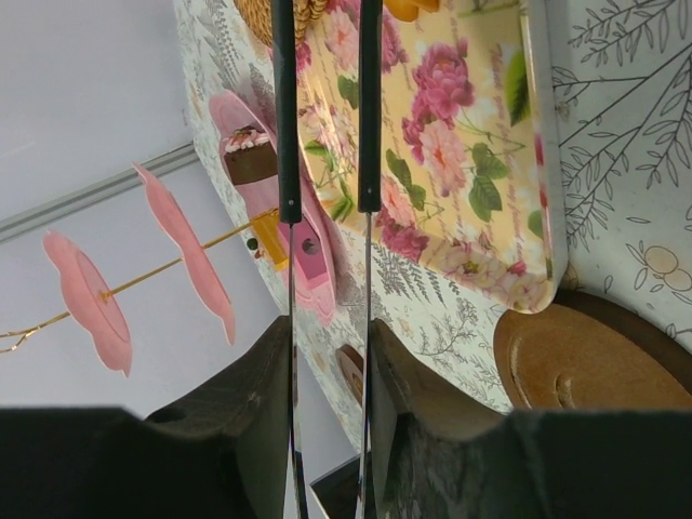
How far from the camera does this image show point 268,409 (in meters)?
0.081

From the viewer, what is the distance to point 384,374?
0.093 m

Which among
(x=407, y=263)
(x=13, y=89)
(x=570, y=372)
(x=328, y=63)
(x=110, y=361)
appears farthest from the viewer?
(x=13, y=89)

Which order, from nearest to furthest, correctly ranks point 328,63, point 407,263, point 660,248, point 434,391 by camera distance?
point 434,391 < point 660,248 < point 328,63 < point 407,263

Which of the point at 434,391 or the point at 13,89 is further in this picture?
the point at 13,89

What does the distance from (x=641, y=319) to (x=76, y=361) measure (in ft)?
3.055

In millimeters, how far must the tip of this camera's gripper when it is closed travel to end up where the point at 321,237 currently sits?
244

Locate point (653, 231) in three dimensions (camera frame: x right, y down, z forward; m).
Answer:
(0.094, -0.008, 0.144)

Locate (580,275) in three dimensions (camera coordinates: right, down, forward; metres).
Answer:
(0.089, 0.006, 0.179)

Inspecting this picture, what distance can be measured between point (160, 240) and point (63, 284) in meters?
0.575

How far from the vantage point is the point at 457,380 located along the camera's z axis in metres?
0.321

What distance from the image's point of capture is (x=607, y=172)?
0.489 ft

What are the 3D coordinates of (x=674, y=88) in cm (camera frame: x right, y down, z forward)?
(8.4, -4.4, 12.1)

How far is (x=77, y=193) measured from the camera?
884 mm

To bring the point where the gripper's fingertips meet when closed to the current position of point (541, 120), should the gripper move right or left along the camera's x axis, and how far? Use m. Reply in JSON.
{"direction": "right", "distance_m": 0.064}

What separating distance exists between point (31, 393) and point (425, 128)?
2.991 ft

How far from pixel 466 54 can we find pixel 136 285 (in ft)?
2.843

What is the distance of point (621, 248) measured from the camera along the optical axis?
15.7cm

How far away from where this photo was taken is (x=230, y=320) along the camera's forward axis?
1.408 ft

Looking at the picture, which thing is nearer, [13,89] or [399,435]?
[399,435]

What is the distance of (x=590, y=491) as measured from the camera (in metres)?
0.031

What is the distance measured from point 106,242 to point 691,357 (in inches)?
37.37

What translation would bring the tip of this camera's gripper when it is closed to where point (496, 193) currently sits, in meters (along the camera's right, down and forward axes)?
(0.066, -0.047, 0.045)

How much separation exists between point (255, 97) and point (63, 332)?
26.70 inches

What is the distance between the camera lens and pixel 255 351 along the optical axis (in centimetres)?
10.5

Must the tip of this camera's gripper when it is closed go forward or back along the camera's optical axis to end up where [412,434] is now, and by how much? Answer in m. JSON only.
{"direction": "back", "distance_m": 0.090}

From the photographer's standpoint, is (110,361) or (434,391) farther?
(110,361)
